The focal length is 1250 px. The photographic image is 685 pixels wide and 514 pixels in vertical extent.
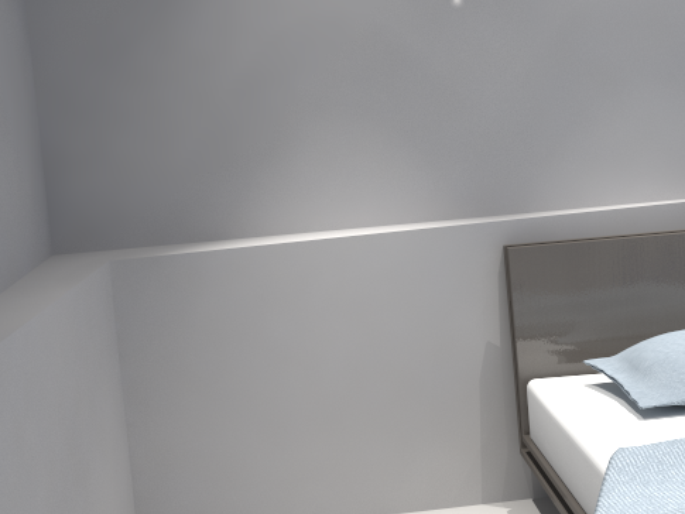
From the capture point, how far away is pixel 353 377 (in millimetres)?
3976

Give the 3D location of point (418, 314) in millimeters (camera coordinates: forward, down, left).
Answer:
(3987, 178, -235)

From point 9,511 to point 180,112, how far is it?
1792mm

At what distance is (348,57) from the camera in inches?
159

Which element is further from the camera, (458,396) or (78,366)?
(458,396)

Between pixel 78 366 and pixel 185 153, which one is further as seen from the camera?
pixel 185 153

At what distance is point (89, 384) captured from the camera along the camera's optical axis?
340 centimetres

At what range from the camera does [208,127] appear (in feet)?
13.3

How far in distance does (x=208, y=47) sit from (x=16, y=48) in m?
0.62

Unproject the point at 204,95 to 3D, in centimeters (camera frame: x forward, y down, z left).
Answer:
(403, -52, 45)

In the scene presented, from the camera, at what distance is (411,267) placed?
156 inches

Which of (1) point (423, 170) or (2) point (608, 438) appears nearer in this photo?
(2) point (608, 438)

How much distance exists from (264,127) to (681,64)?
134 cm

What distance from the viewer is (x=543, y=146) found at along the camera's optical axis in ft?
13.5

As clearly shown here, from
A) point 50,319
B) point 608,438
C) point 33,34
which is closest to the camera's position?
point 50,319

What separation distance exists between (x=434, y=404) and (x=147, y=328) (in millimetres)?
938

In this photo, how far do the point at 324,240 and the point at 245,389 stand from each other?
0.53 m

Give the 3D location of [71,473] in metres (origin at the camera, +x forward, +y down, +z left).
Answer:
(3.12, 0.55, 0.68)

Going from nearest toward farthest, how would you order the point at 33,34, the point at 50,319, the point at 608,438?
the point at 50,319
the point at 608,438
the point at 33,34

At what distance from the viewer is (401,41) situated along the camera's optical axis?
404 centimetres

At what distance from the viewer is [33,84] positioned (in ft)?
13.1

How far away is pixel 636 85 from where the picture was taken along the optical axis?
4.10 m

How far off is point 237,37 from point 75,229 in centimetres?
82
